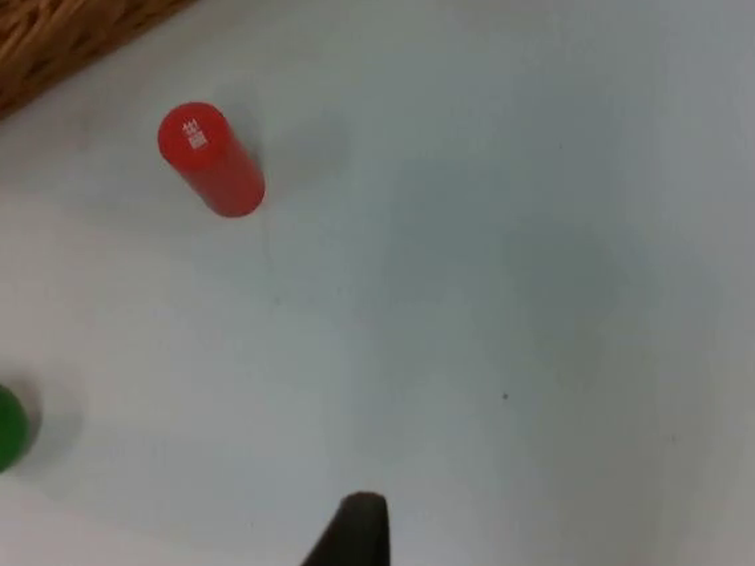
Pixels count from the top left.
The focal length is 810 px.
- width of the red cylinder more than 0.037 m?
Options: No | Yes
- No
- Is the basket at pixel x=55, y=29 on the right-hand or left-hand side of the red cylinder in this picture?
Options: right | left
- left
- In the frame, which way do you look from the basket at pixel x=55, y=29 to find the red cylinder: down or up?
Options: down | up
- down
